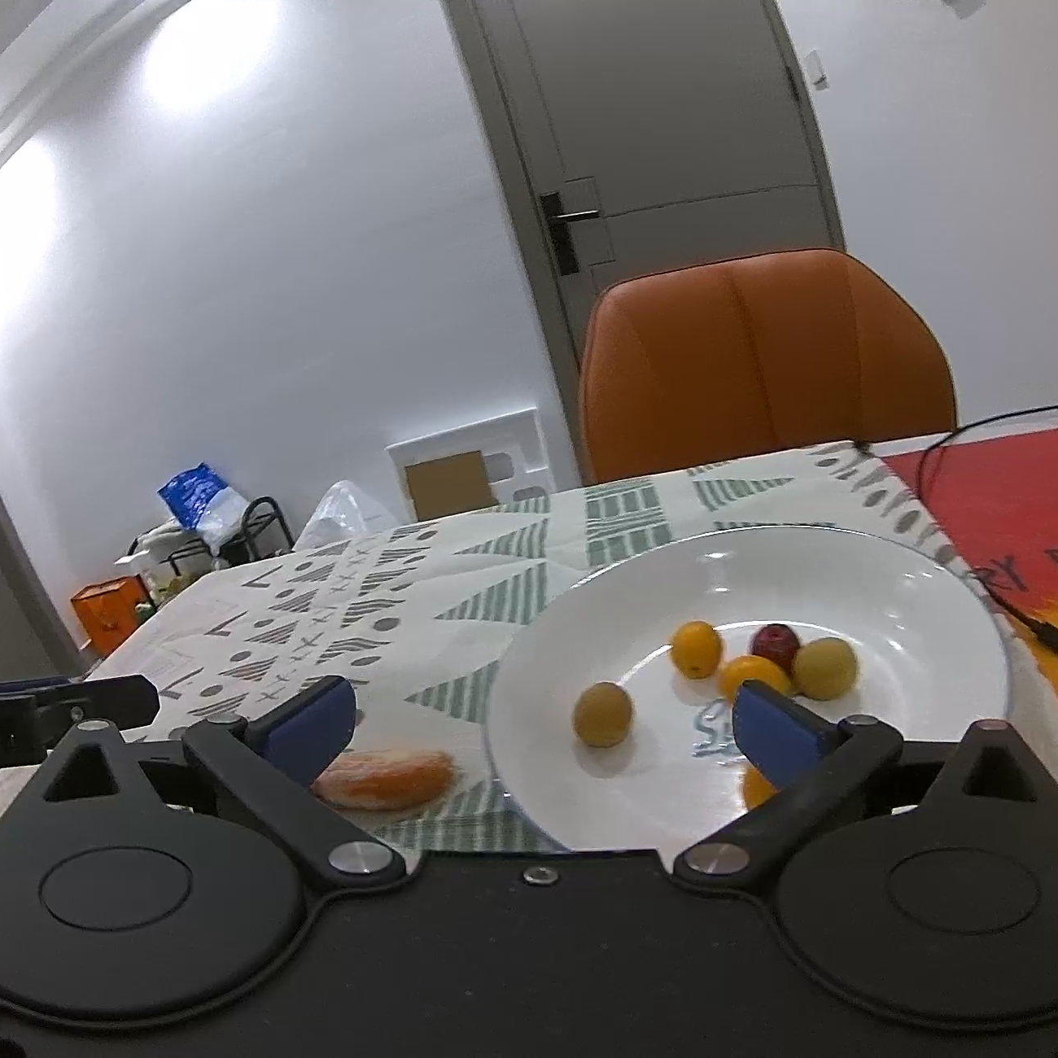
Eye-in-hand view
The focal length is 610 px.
(1) With respect to the white plate seen at (932,659), what is the relative position of the round brown-green fruit seen at (824,662) along the camera's left/right, up/down and forward/back axes?
Solution: left by 4.5 cm, then down by 0.1 cm, then forward by 1.5 cm
(2) Moving the white plate seen at (932,659) horizontally to reach the orange seen at (697,644): right or left?
Solution: left
(3) In the robot's view, is the orange seen at (697,644) narrower than 4.8 cm?
Solution: yes
